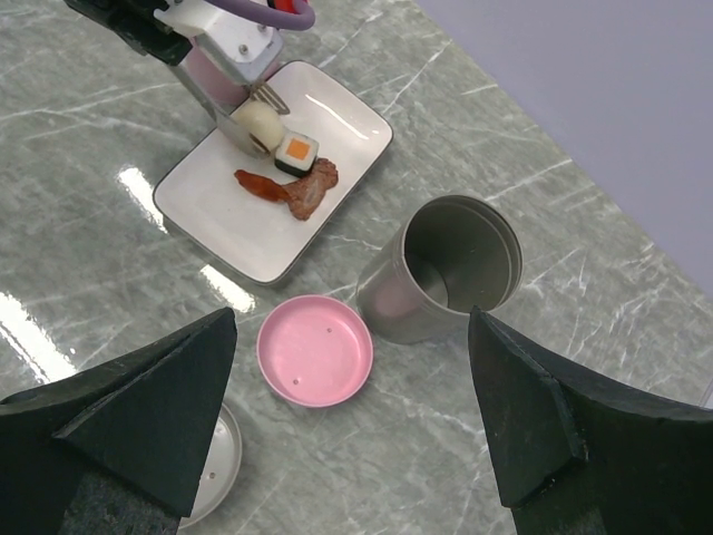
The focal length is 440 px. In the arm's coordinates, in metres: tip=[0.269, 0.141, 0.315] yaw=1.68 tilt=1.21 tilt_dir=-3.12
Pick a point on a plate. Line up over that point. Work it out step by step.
Plate: pixel (315, 350)
Spot straight below the gripper: (291, 380)
Gap right in the picture ≈ 0.022 m
Gap up in the picture ≈ 0.030 m
Picture right, in the arm's axes = (cos(yaw), sin(yaw)) = (cos(1.68), sin(1.68)) = (-0.109, 0.994)
Picture up, in the arm's axes = (-sin(yaw), cos(yaw)) = (-0.994, -0.109)
Move = gap right × picture right + gap up × picture up = 0.022 × (-0.109, 0.994) + 0.030 × (-0.994, -0.109) = (-0.032, 0.019) m
Goal = tip + move = (0.269, 0.141) + (-0.032, 0.019) = (0.237, 0.160) m
Distance to move = √((-0.032)² + 0.019²) = 0.037 m
Already lined up (within 0.02 m)? 0.037 ≥ 0.02, so no
